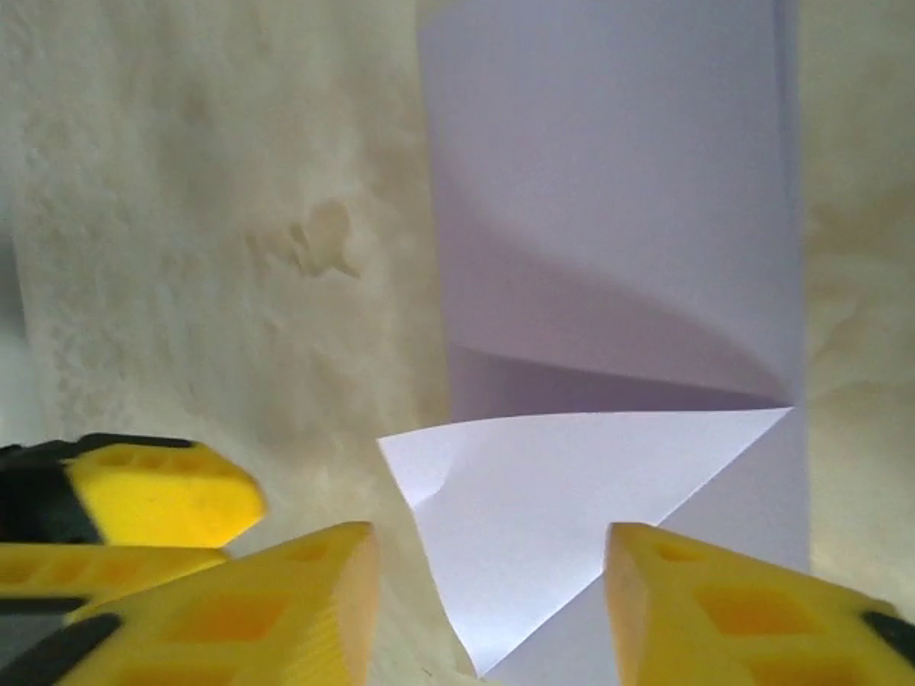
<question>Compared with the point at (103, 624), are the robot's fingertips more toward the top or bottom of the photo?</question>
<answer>The robot's fingertips are nearer the top of the photo than the point at (103, 624).</answer>
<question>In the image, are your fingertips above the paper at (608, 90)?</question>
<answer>No.</answer>
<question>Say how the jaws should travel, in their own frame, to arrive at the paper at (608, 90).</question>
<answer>The paper is 2.7 cm right, 6.1 cm up and 7.5 cm forward.</answer>
